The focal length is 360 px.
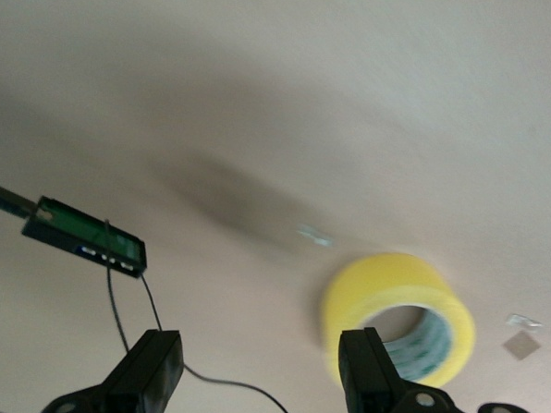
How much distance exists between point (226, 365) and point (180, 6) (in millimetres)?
297

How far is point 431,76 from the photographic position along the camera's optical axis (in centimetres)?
24.0

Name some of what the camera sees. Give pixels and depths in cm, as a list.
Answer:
- tape [398, 320]: 31.1 cm

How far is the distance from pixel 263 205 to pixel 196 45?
120 mm

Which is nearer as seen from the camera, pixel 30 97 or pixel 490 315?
pixel 30 97

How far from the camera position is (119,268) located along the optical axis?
8.81 inches

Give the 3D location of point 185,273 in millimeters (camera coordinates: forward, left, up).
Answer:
(300, 75, -56)

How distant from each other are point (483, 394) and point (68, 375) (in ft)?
1.335

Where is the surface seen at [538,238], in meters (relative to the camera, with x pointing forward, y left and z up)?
(0.282, -0.213, -0.026)

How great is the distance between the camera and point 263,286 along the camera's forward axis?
303 millimetres

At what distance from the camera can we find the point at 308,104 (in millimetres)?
249

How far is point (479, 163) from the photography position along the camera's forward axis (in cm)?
26.1

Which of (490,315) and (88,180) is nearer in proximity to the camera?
(88,180)

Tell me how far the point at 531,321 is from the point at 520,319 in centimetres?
1.0

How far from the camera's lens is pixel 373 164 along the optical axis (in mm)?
263

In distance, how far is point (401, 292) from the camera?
256 mm

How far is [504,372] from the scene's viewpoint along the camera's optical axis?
1.095 ft

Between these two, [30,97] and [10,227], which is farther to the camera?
[10,227]
